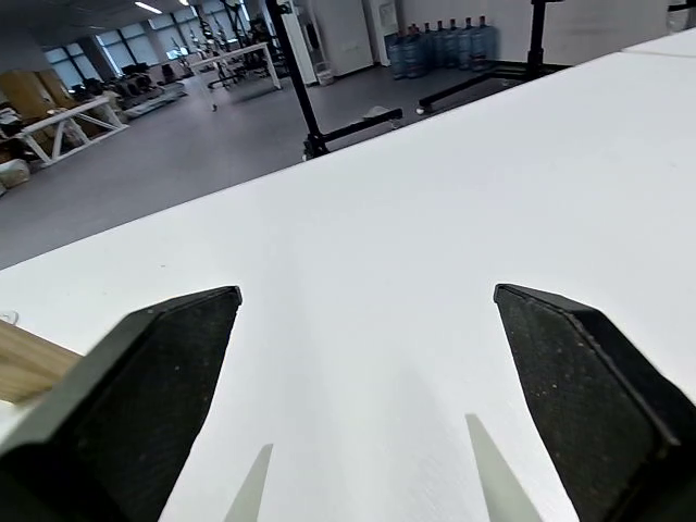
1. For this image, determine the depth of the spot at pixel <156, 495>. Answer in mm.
60 mm
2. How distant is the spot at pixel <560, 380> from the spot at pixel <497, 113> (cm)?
33.7 cm
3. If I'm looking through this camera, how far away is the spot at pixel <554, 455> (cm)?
7.3 cm
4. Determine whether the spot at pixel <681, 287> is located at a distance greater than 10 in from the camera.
no
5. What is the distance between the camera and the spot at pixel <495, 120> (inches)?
12.7 in
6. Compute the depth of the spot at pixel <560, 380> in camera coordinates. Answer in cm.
6.8 cm
